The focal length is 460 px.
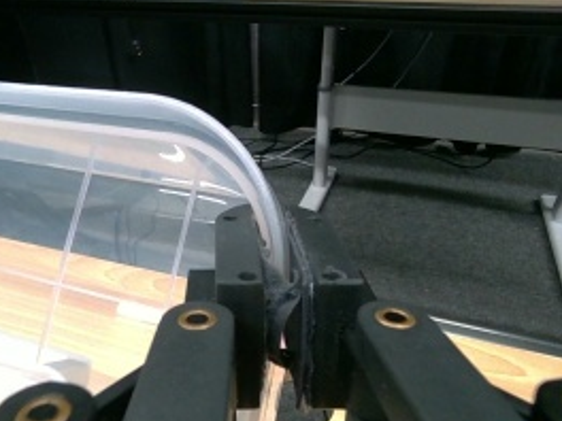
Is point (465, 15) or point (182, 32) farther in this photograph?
point (182, 32)

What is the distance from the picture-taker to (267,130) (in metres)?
2.102

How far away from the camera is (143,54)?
1495mm

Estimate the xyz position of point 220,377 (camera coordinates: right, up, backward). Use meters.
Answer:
(-0.008, -0.022, -0.060)

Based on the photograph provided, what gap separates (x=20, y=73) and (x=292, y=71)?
1.042m

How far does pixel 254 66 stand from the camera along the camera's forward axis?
1929 millimetres

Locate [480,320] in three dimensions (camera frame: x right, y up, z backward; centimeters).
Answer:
(50.7, -28.3, -124.9)

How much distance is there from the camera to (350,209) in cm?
163.8

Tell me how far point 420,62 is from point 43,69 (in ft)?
4.127

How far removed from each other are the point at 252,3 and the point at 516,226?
1.138 meters

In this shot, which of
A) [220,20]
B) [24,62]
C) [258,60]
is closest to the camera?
[220,20]

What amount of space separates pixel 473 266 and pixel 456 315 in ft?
0.710

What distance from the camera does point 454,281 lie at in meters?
1.360

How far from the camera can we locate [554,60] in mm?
1621

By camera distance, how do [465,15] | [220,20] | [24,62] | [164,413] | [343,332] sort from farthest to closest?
1. [24,62]
2. [220,20]
3. [465,15]
4. [343,332]
5. [164,413]

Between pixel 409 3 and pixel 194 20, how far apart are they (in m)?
0.428

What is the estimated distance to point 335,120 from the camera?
1.612m

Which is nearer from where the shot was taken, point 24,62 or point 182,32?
point 24,62

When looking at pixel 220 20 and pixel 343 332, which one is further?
pixel 220 20

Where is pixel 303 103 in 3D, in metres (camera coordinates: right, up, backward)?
(0.090, 0.460, -2.005)

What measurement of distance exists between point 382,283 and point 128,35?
1.075m

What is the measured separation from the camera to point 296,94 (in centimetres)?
198.5

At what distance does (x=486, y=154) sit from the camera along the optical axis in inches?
75.66
